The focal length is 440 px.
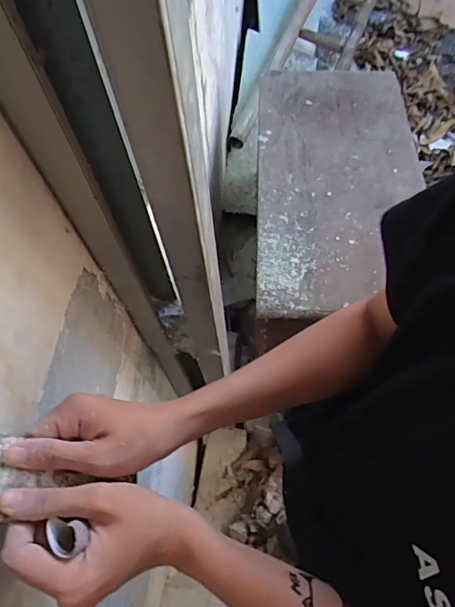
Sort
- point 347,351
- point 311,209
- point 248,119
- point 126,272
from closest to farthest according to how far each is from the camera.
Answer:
point 347,351
point 126,272
point 311,209
point 248,119

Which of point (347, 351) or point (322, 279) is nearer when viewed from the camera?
point (347, 351)

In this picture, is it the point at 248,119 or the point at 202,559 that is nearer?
the point at 202,559

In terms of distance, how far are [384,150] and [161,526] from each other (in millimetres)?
1127

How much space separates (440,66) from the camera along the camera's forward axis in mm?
2017

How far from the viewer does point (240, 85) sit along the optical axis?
188.4cm

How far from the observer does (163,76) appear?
9.28 inches

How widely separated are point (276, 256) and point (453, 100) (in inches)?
60.33

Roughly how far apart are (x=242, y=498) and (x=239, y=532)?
0.285 feet

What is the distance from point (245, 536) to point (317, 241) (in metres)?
0.864

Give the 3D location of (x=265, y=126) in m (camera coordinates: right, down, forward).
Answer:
(0.108, -0.510, 1.246)

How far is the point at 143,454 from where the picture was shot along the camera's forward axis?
0.313m

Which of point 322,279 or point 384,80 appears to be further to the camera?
point 384,80

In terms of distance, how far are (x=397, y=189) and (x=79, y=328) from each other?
3.014ft

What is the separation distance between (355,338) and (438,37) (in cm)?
235.0

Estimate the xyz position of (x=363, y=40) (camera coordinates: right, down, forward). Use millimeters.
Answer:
(654, -1268, 2044)

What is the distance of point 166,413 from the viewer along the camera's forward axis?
0.332 m

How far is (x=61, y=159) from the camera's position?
307 mm

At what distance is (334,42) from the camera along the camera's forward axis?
80.39 inches

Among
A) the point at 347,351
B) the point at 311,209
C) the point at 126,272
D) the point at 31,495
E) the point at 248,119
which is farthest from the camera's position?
the point at 248,119

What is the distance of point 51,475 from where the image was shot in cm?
29.8

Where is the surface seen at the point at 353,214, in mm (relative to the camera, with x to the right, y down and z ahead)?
(306, -217, 1052)

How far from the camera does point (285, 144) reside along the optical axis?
118.9 cm
